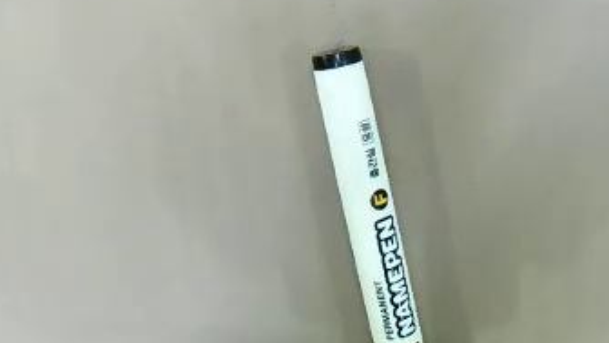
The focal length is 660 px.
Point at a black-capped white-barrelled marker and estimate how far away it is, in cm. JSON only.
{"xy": [339, 69], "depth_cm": 12.3}
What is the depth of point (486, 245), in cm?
14.3
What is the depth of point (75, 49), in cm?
13.2
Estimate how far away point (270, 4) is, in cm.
12.7
